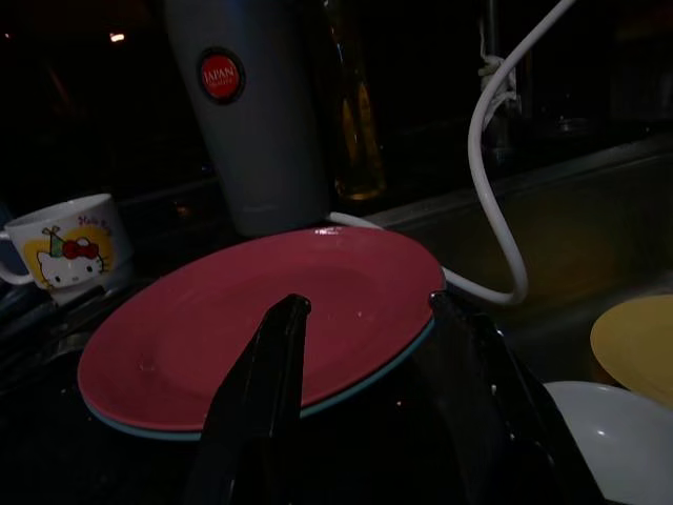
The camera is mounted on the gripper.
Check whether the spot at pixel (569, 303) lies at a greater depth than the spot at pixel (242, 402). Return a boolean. True
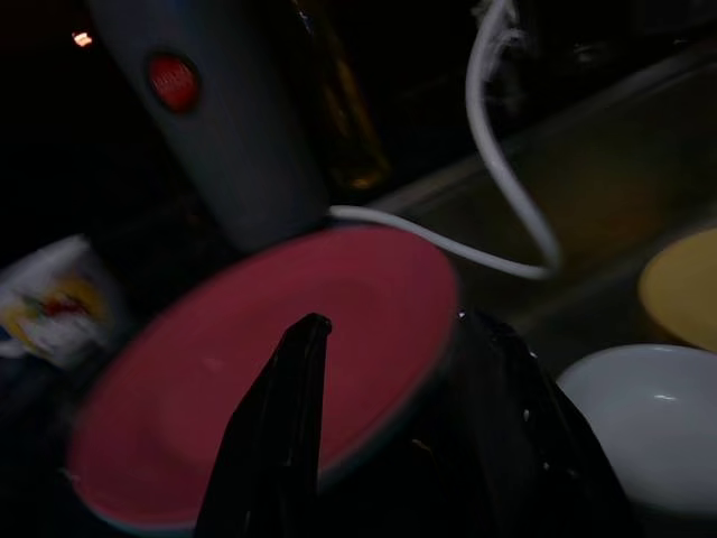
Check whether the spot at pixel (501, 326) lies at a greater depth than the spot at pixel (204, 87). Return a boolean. False
